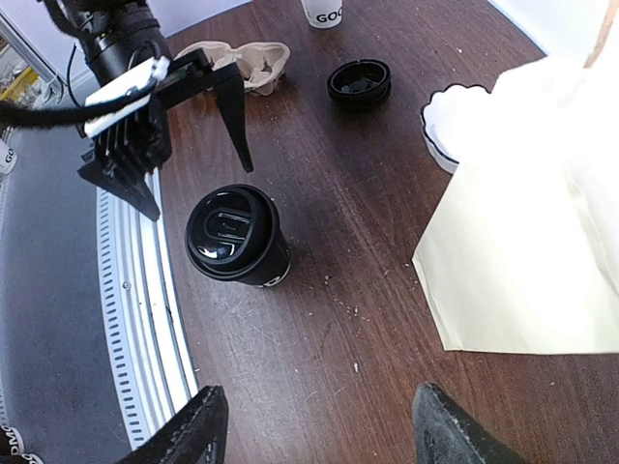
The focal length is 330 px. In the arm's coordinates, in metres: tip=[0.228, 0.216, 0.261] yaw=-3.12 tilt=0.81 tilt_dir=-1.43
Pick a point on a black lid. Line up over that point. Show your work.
Black lid: pixel (360, 84)
Where the gripper would land: (350, 371)
Gap right in the picture: about 0.038 m
Gap up in the picture: about 0.366 m
Picture right, in the arm's axes = (cos(yaw), sin(yaw)) = (cos(-3.12), sin(-3.12)) = (-1.000, -0.022)
Picture up, in the arm's axes = (-sin(yaw), cos(yaw)) = (0.022, -1.000)
Move = gap right * picture right + gap up * picture up = 0.038 * (-1.000, -0.022) + 0.366 * (0.022, -1.000) = (-0.030, -0.367) m
Target = tip + move = (0.228, 0.216) + (-0.030, -0.367) = (0.198, -0.151) m
Length of the move = sqrt((-0.030)^2 + (-0.367)^2) = 0.368 m
Lined up already (within 0.02 m)? 0.368 >= 0.02, so no
